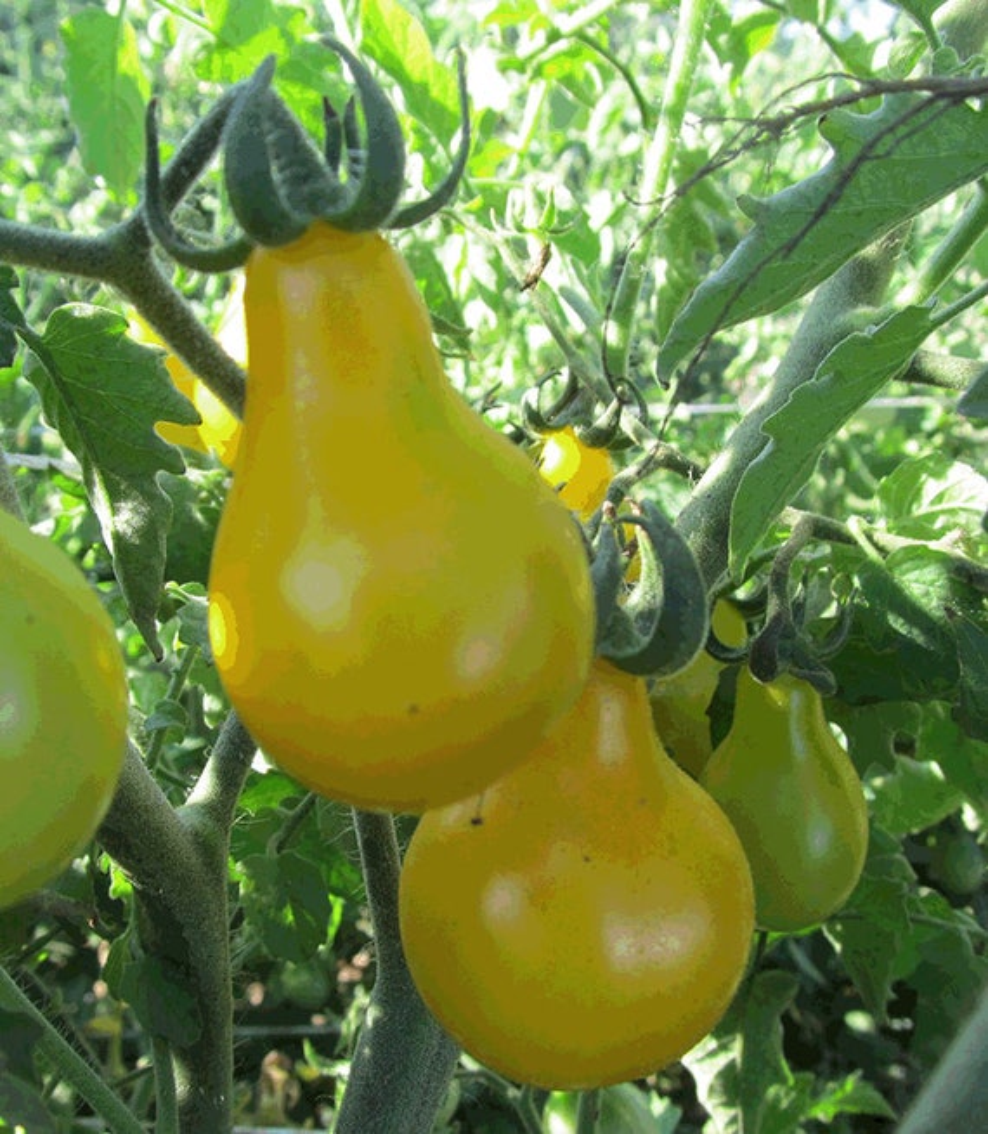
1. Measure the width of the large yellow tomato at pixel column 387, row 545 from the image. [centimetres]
around 3.4 cm
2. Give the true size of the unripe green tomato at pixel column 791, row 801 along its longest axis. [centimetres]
around 3.4 cm
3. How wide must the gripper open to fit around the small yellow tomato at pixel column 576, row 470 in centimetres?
around 1.3 cm
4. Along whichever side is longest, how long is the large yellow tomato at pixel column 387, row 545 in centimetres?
around 5.5 cm
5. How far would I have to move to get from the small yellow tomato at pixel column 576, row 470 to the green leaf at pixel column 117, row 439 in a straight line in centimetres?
around 7.3 cm
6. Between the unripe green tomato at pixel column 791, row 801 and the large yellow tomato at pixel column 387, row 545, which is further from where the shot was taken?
the unripe green tomato
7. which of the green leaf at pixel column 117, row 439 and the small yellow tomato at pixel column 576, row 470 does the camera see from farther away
the small yellow tomato
